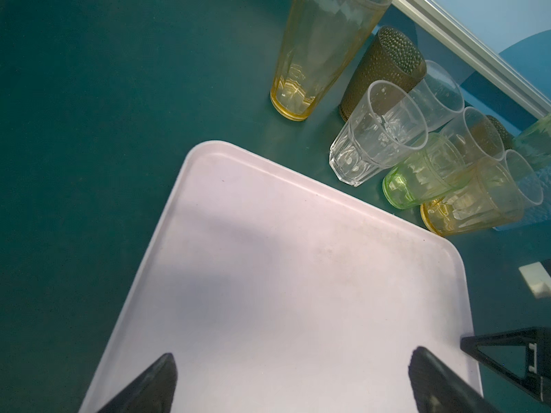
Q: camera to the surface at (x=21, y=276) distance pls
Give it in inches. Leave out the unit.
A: 6.4
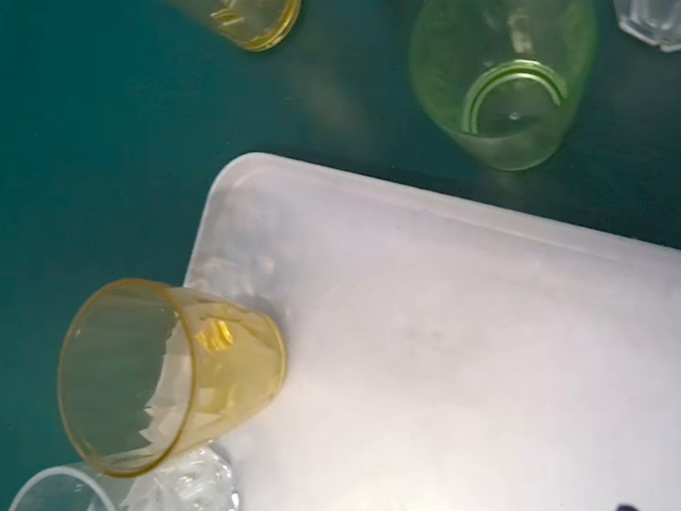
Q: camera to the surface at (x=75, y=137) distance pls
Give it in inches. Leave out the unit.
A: 16.1
